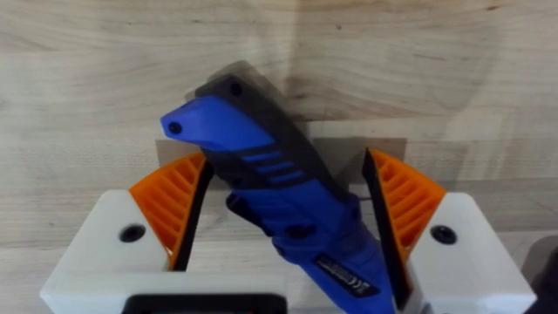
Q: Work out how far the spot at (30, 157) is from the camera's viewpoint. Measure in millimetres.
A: approximately 199 mm
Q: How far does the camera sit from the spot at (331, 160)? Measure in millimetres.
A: approximately 202 mm
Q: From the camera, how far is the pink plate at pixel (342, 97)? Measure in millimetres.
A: I can't spot any pink plate.
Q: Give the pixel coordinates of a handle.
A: (279, 201)
